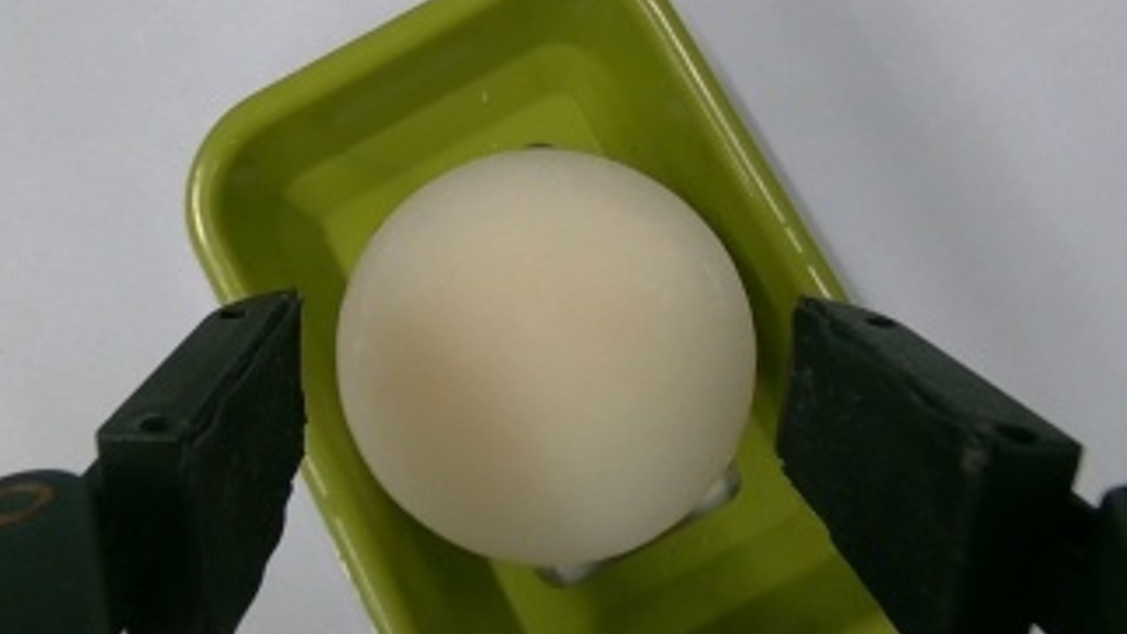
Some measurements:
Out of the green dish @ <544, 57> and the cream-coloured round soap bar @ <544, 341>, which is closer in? cream-coloured round soap bar
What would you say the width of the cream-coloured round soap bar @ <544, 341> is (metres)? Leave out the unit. 0.062
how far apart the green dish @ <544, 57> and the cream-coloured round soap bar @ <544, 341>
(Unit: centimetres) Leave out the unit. 6.4
